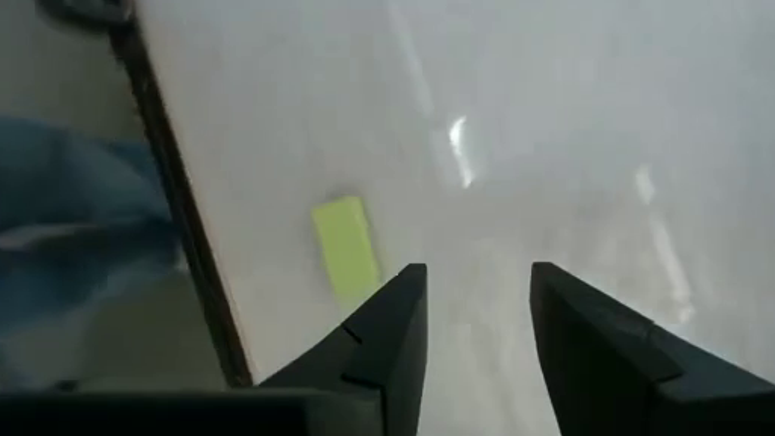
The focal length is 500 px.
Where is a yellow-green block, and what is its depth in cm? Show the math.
Location: (341, 221)
Edges: (323, 259), (371, 248)
Span in the image = √((371 - 323)² + (259 - 248)²) = 49 px
Actual span ≈ 3.3 cm
Depth = focal length · actual span / span in the image = 500 · 3.3 / 49 = 33.7 cm
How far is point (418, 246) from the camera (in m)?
0.320
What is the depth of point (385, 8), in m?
0.310
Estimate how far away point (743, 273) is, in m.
0.288
